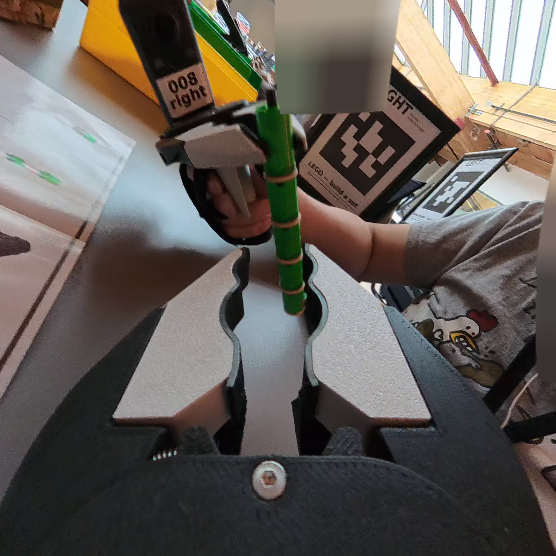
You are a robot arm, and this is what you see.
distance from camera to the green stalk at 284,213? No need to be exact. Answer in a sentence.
From where the picture was taken, the green stalk at 284,213 is about 15 cm away.

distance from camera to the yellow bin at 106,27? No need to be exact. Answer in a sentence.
From where the picture was taken, the yellow bin at 106,27 is about 38 cm away.

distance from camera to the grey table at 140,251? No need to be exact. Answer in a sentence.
From where the picture was taken, the grey table at 140,251 is about 22 cm away.

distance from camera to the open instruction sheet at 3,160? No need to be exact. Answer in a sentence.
From where the picture was taken, the open instruction sheet at 3,160 is about 19 cm away.

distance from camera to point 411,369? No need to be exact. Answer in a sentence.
From where the picture was taken, point 411,369 is about 7 cm away.

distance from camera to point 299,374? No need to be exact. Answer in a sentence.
From where the picture was taken, point 299,374 is about 26 cm away.

